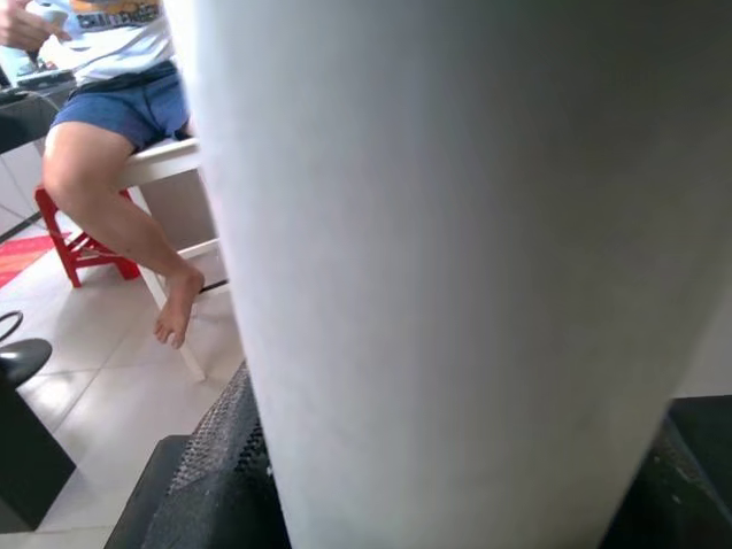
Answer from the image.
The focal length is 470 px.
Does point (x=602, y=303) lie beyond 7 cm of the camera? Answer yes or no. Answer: No.
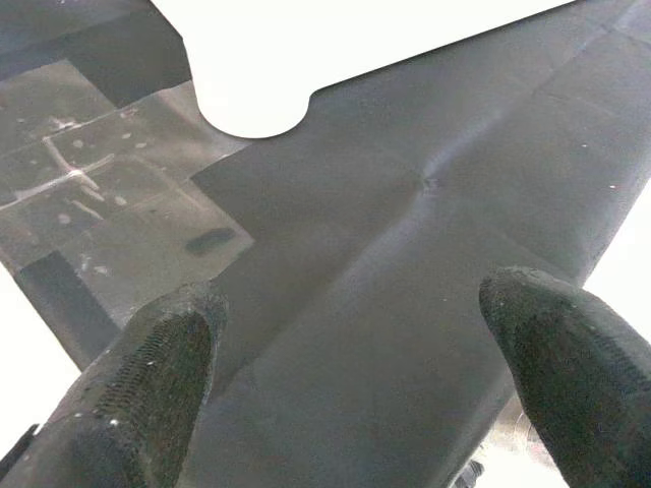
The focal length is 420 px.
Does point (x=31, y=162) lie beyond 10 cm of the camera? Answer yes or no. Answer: Yes.
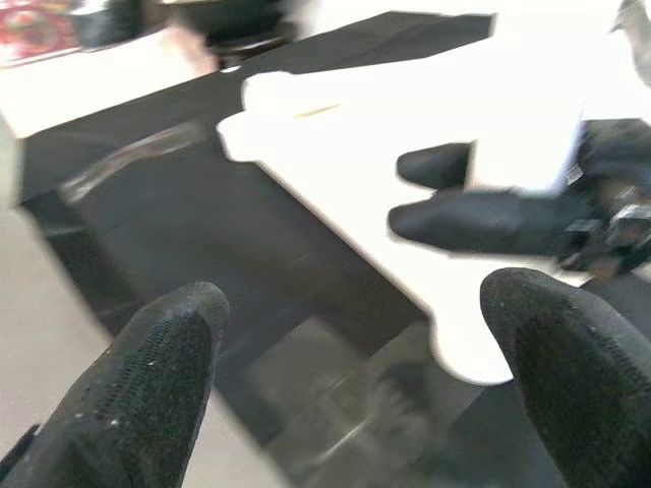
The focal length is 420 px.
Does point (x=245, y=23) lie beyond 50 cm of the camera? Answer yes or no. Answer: Yes.
